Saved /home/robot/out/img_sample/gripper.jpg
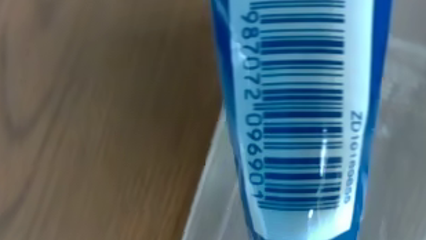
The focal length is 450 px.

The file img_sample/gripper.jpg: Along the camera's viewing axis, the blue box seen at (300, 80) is 5.3 cm out.
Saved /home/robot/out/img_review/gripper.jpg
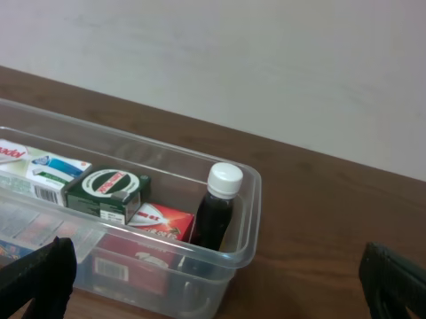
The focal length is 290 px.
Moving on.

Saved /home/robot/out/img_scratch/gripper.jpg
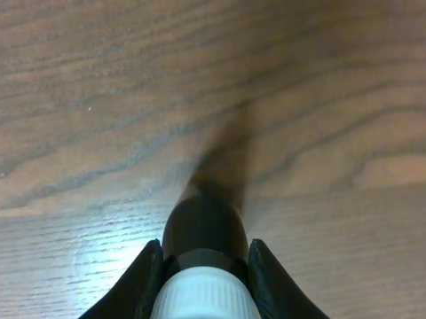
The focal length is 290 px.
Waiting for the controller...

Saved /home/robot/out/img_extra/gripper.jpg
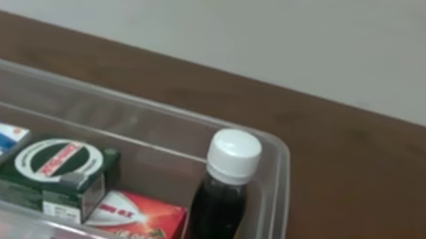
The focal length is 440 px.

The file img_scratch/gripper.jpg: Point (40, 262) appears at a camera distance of 18.4 cm.
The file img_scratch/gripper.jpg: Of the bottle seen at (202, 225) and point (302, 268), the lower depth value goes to the bottle seen at (202, 225).
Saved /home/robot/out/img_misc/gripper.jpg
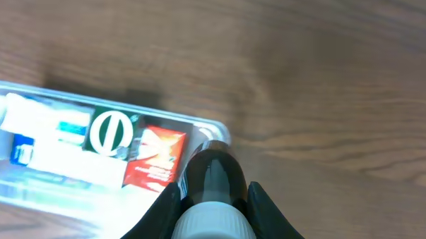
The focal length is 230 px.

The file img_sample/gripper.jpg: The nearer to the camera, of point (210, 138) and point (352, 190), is point (352, 190).
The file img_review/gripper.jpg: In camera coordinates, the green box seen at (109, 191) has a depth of 28.3 cm.
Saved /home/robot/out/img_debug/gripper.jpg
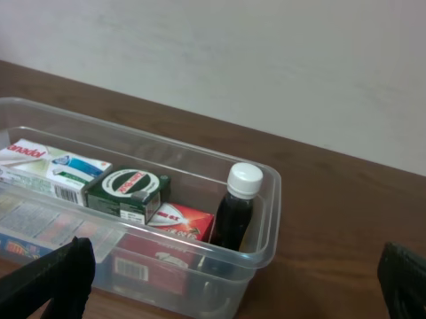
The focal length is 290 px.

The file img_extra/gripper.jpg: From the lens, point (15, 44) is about 57.1 cm away.
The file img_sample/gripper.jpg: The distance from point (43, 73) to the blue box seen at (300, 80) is 38.7 cm.
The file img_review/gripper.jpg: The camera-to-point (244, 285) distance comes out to 29.4 cm.
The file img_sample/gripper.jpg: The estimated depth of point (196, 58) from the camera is 34.4 cm.
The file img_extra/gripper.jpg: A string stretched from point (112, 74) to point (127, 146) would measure 24.9 cm.
